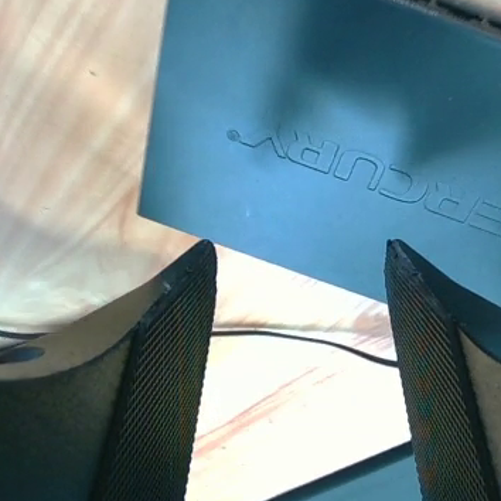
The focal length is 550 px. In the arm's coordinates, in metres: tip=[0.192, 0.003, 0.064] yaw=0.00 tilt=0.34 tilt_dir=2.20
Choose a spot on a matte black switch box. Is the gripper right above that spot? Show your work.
Matte black switch box: at (344, 108)
Spot straight below the gripper: (319, 198)
Error right in the image ≈ 0.007 m
Error up in the image ≈ 0.032 m
Image right, in the arm's axes = (cos(yaw), sin(yaw)) = (cos(0.00), sin(0.00)) = (1.000, 0.000)
Image up, in the arm's axes = (-sin(yaw), cos(yaw)) = (0.000, 1.000)
Move = error right · image right + error up · image up = 0.007 · (1.000, 0.000) + 0.032 · (0.000, 1.000) = (0.007, 0.032) m
Goal = tip + move = (0.192, 0.003) + (0.007, 0.032) = (0.199, 0.035) m
Length of the move = √(0.007² + 0.032²) = 0.033 m
Lined up (within 0.02 m)? 0.033 ≥ 0.02, so no
